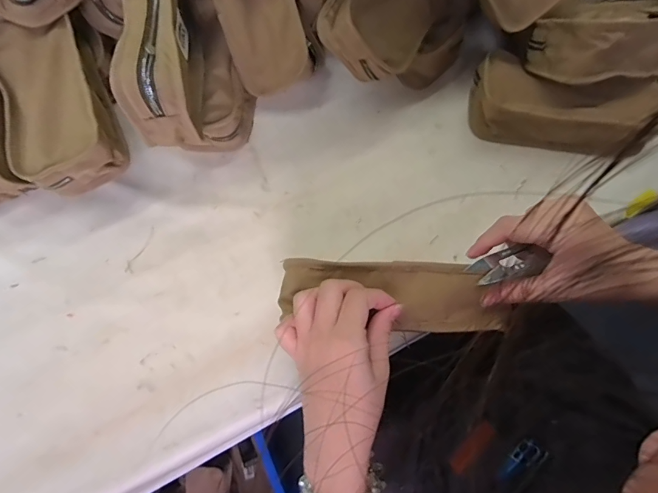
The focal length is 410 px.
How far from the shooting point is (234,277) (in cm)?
42.7

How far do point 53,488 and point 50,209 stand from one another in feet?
0.908

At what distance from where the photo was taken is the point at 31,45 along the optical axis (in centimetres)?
41.3

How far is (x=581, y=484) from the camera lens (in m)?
0.481

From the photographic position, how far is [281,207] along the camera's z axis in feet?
1.471

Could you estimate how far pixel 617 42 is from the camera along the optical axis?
1.217ft

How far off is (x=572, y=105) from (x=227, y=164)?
373 millimetres

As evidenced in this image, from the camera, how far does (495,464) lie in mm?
511

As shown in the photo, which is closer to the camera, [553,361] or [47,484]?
[47,484]

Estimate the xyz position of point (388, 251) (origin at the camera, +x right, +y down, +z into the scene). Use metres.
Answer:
(0.062, 0.005, 0.422)

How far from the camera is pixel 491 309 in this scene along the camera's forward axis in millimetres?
321

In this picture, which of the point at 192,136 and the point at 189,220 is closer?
the point at 192,136

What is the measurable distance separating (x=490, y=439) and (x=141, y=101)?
55.4 cm

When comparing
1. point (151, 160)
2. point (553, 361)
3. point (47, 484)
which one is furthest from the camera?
point (553, 361)

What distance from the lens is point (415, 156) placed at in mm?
456

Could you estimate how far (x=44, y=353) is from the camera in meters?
0.414

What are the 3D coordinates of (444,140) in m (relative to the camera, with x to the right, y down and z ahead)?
(0.130, -0.119, 0.456)

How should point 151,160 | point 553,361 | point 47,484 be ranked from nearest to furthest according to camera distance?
1. point 47,484
2. point 151,160
3. point 553,361

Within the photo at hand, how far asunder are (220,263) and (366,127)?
224mm

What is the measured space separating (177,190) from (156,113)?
110 mm

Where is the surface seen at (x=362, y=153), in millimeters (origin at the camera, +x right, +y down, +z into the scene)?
(38, -105, 461)

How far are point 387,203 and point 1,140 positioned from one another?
1.238 feet
